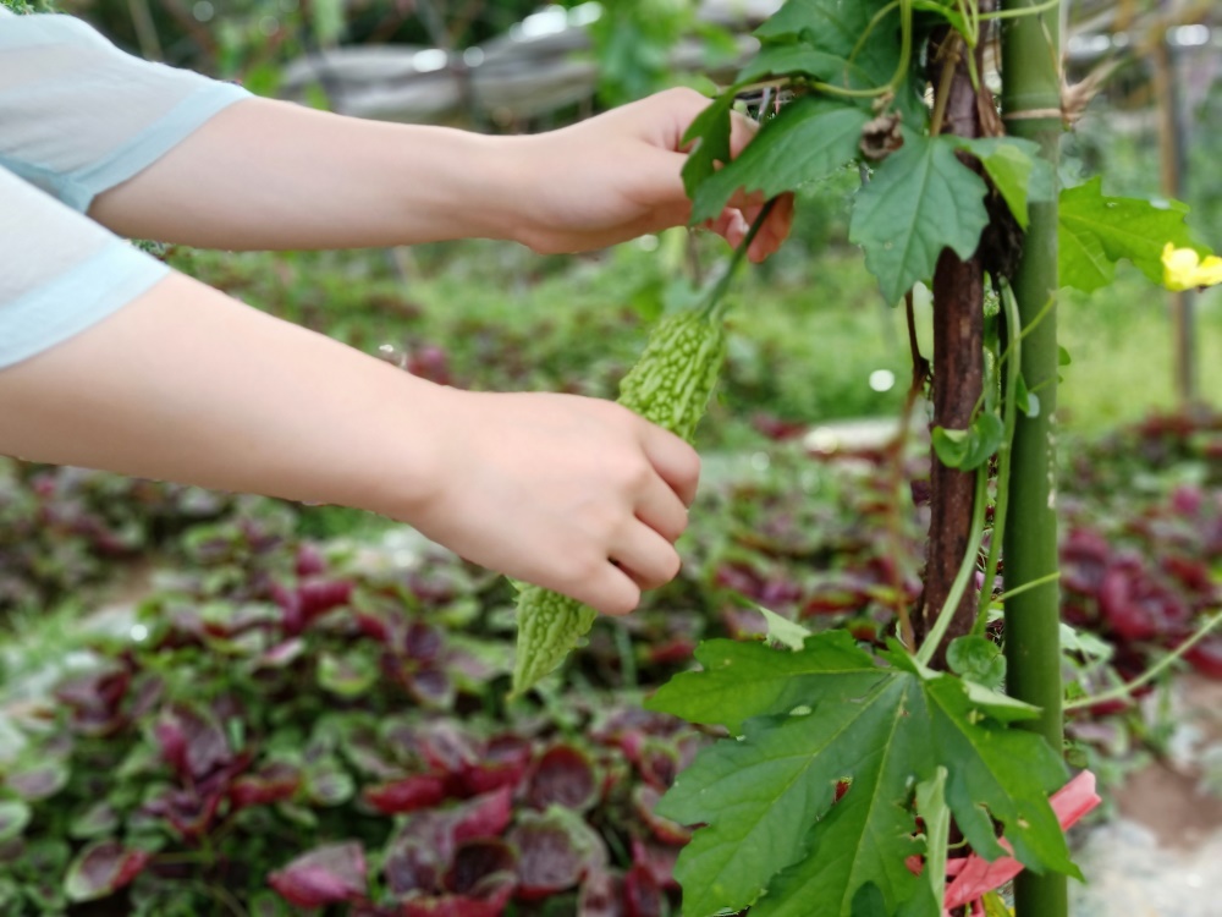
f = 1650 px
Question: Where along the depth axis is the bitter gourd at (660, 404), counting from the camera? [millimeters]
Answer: about 863 mm

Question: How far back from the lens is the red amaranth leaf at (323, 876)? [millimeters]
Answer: about 1267 mm

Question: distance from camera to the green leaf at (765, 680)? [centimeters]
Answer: about 80.0 cm

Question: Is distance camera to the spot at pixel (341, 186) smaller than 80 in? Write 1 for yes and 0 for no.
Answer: 1

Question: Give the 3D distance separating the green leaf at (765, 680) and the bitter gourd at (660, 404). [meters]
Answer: about 0.158 m

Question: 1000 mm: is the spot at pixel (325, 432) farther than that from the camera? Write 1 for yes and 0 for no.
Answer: 0

